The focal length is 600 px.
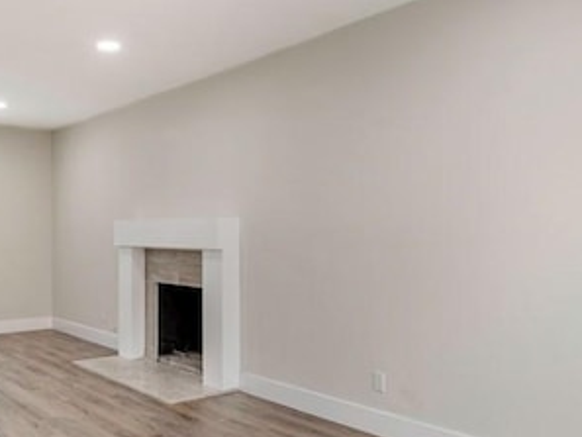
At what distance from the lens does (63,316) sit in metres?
7.20

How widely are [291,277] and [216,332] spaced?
85 cm

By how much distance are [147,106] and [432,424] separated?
3950 millimetres

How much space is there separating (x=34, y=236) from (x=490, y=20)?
604cm

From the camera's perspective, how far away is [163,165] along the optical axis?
563 centimetres

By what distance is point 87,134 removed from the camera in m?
6.82

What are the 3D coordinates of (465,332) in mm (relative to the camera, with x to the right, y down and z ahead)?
(924, 628, 3433)

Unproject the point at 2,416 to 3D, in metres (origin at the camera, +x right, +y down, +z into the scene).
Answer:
(-1.99, 1.37, 3.79)

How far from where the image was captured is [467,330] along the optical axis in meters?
3.43

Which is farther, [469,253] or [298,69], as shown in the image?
[298,69]

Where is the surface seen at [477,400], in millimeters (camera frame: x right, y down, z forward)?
(974, 987, 3373)

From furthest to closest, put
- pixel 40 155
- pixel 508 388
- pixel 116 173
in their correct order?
pixel 40 155 → pixel 116 173 → pixel 508 388

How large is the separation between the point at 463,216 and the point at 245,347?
2.06m

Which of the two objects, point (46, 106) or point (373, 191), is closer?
point (373, 191)

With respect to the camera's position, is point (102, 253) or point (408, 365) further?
point (102, 253)

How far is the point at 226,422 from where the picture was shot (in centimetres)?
391

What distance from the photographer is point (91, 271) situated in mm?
6692

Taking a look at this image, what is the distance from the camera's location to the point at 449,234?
139 inches

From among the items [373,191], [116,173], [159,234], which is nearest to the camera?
[373,191]

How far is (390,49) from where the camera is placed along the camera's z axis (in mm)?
3837

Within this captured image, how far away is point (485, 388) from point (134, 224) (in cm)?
350

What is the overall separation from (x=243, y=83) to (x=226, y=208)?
1.02 metres

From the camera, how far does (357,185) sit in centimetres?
399
